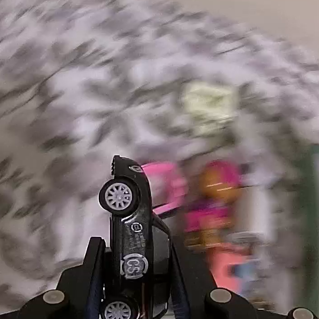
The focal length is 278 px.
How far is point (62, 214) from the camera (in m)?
0.237
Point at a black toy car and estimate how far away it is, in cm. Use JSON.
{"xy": [133, 248], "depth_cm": 10.3}
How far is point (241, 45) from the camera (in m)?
0.354
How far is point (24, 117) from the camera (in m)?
0.273
